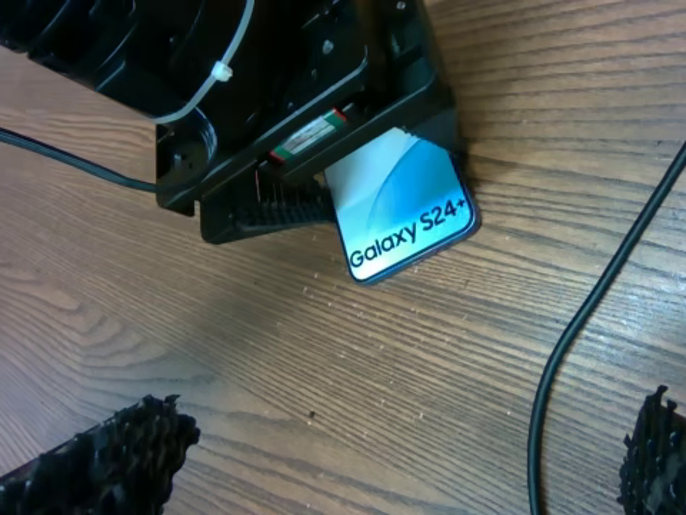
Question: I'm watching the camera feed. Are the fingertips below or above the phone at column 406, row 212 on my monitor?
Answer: below

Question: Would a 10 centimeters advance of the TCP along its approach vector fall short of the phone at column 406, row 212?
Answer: yes

